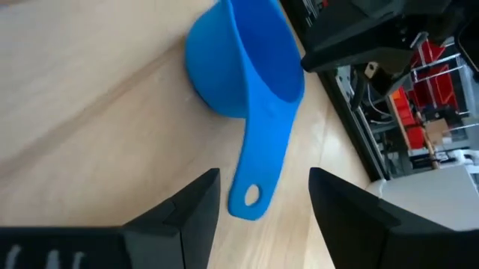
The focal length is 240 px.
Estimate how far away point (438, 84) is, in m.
3.50
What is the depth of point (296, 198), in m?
0.21
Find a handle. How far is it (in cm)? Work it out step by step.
Pixel: (268, 120)
Edges: (247, 219), (273, 102)
Span in pixels = √((273 - 247)² + (219 - 102)²) = 120 px
Physical span ≈ 5.6 cm
Depth = focal length × physical span / span in pixels = 240 × 5.6 / 120 = 11.2 cm
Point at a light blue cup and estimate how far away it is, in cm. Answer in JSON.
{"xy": [245, 70], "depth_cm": 10.8}
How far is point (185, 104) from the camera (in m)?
0.14
